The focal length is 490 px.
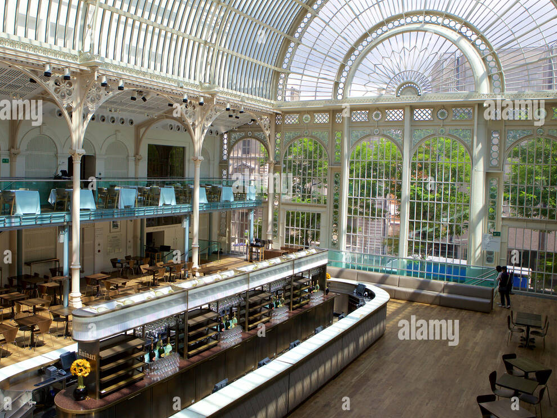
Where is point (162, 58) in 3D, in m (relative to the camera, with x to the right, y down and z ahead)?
(-5.00, -6.46, 20.77)

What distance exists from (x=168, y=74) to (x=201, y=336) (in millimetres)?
13445

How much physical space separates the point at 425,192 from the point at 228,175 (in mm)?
12702

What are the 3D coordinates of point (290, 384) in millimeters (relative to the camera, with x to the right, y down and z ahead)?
(233, 3593, 9949)

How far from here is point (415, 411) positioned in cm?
1063

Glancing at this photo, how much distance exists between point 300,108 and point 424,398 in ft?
63.6

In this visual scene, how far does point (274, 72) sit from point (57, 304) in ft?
59.5

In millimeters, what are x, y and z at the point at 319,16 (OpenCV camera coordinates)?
(2292, -10842, 27501)

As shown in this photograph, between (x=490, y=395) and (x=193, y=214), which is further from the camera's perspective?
(x=193, y=214)

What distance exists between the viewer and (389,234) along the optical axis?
26071 millimetres

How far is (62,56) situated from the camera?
1570 cm

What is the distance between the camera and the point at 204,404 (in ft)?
25.6

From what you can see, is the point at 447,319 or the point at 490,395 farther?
the point at 447,319

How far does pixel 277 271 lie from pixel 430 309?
8403mm

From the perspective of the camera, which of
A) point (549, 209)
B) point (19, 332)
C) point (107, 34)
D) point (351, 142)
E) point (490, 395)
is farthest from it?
point (351, 142)

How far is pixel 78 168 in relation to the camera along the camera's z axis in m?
16.5

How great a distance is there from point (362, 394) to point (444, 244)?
15042mm

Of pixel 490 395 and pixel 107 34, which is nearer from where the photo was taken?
pixel 490 395

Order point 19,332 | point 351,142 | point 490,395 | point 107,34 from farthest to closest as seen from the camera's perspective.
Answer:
point 351,142 > point 107,34 > point 19,332 > point 490,395

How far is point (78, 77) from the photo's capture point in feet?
53.7

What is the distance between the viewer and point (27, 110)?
64.3 feet

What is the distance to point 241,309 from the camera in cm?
1295

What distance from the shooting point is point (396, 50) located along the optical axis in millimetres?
26287
